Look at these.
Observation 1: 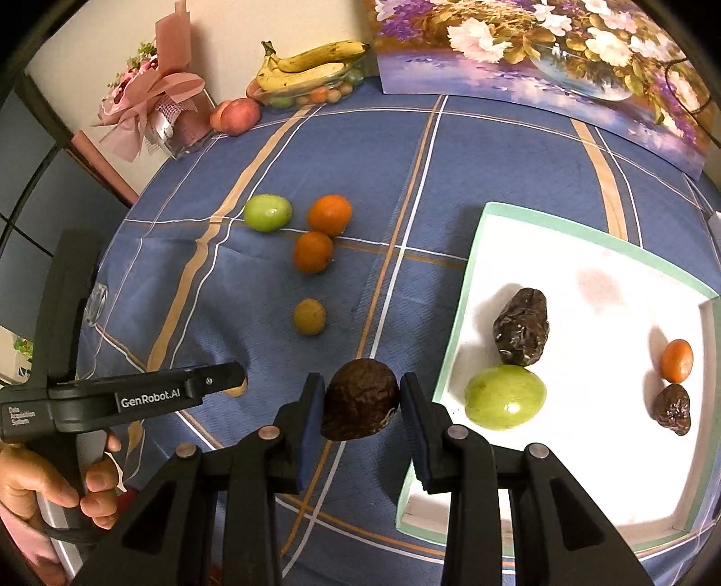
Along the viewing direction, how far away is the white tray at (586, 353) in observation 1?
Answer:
Approximately 14.5cm
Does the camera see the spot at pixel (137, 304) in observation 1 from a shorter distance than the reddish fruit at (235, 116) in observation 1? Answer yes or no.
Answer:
Yes
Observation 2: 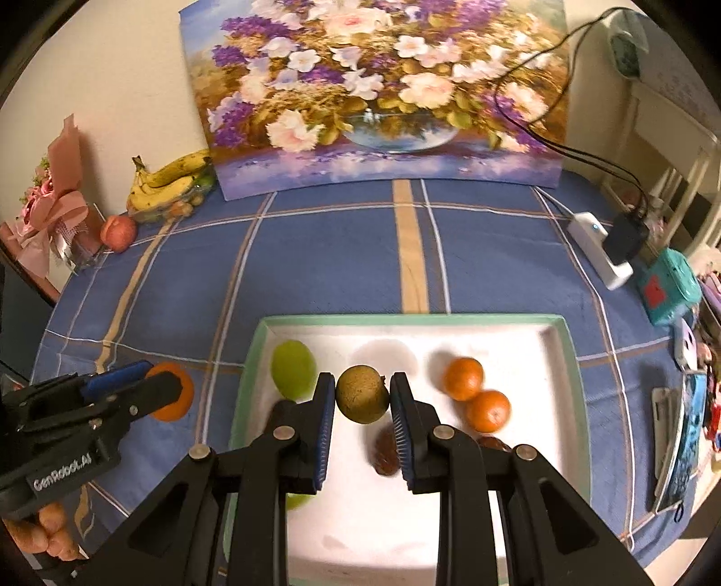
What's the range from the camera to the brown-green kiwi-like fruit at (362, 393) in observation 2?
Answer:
Approximately 11.7cm
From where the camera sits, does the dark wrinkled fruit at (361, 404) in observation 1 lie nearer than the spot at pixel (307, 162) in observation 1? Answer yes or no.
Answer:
Yes
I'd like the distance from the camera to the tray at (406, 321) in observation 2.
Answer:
Approximately 23.6cm
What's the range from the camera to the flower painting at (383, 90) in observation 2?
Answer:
Approximately 28.8cm
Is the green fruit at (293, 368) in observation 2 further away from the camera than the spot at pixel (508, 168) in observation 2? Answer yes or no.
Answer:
No
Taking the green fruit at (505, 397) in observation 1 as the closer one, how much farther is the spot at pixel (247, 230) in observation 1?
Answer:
Approximately 14.8cm
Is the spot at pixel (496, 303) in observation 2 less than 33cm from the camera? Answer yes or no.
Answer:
Yes
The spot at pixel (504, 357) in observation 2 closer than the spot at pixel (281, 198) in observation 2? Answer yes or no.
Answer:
Yes
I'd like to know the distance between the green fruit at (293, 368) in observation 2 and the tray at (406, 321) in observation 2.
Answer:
Approximately 10.2cm
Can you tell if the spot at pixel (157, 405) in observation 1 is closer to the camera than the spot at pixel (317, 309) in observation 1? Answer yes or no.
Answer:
Yes
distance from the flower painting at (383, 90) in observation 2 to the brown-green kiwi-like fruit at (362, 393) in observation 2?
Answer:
Approximately 37.7cm
